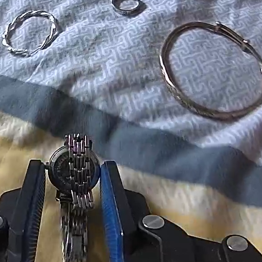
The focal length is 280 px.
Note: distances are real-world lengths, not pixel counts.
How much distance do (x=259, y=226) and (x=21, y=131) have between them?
130 mm

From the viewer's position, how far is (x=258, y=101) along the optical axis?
14.7 cm

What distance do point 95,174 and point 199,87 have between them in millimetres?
74

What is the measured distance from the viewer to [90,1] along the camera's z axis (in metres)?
0.183

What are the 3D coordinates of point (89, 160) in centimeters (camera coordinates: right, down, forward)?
(-1.7, 1.3, 11.9)

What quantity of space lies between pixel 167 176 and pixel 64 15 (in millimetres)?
128

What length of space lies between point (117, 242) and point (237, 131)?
0.295 ft

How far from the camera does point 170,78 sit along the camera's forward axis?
0.153 metres

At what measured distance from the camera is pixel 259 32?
6.66 inches

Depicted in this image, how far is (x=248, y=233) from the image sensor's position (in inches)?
4.55

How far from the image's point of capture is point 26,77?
0.156 meters

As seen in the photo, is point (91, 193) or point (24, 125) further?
point (24, 125)

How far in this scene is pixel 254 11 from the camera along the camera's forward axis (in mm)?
178

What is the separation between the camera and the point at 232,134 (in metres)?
0.138

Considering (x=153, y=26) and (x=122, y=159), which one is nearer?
(x=122, y=159)

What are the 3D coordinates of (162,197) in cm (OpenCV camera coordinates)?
(1.5, 3.0, 12.4)

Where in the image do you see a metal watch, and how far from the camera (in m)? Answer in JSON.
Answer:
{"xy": [74, 196], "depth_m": 0.116}

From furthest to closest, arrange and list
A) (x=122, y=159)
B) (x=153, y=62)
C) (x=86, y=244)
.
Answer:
(x=153, y=62) > (x=122, y=159) > (x=86, y=244)
